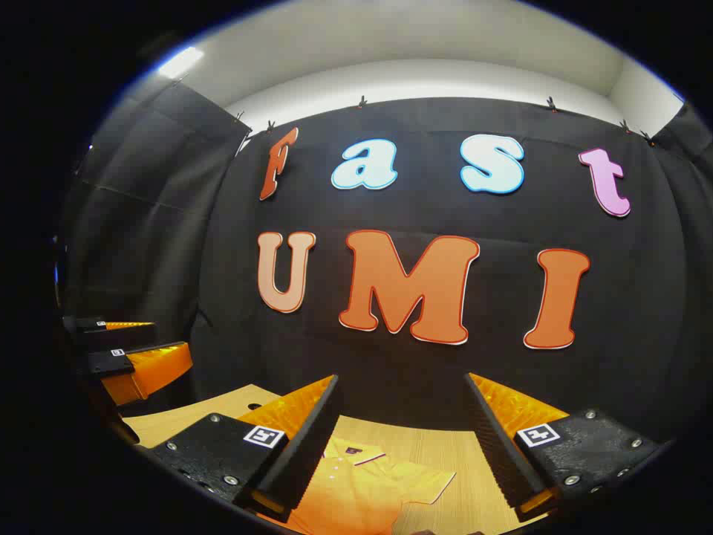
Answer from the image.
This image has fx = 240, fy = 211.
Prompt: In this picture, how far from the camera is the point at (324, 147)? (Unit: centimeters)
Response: 78.3

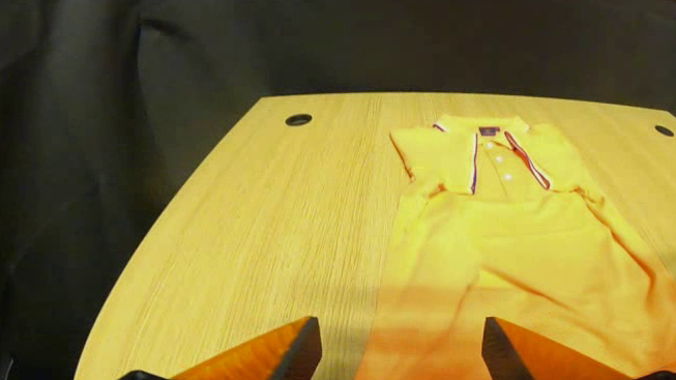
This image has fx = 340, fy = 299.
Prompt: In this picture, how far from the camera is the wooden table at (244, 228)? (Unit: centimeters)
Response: 42.0

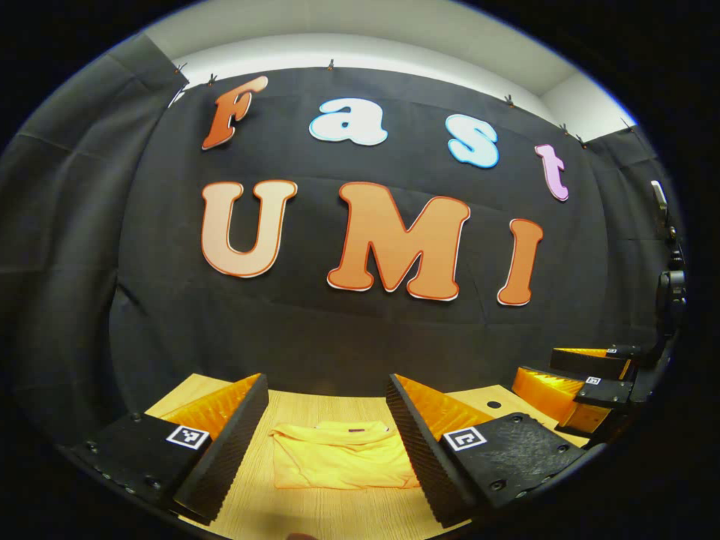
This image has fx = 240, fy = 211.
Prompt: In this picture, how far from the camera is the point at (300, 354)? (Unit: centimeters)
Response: 63.3

